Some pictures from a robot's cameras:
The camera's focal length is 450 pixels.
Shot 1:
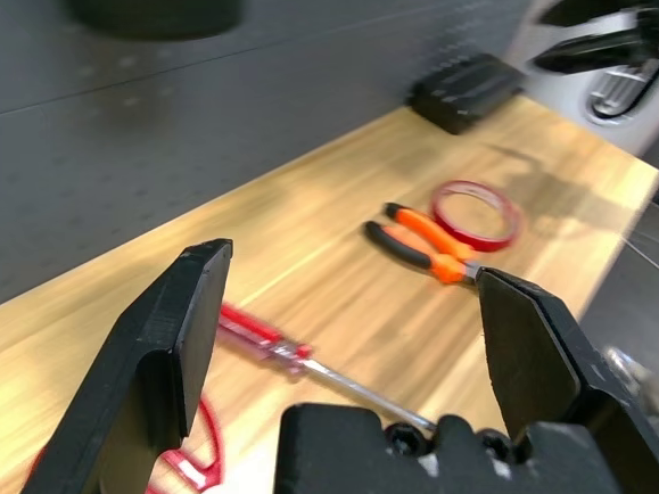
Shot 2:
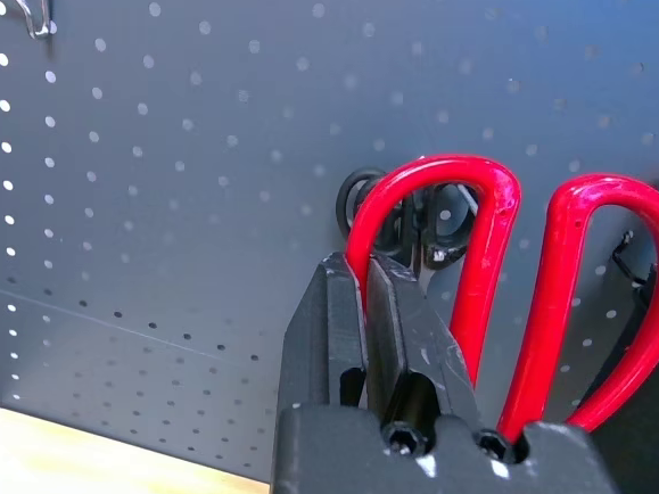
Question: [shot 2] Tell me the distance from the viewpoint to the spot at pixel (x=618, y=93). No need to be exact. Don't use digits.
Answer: Two hundred seven millimetres.

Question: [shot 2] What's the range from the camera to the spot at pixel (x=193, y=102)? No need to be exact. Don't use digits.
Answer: Two hundred twenty-eight millimetres.

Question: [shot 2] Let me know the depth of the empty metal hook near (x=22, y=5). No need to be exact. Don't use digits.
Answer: Two hundred eleven millimetres.

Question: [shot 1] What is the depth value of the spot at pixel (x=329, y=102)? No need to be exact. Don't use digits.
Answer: Four hundred thirty millimetres.

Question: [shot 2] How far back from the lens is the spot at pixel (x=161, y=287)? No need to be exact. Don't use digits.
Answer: Two hundred eighty-seven millimetres.

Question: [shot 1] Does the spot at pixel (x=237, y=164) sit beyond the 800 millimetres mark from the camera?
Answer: Nope.

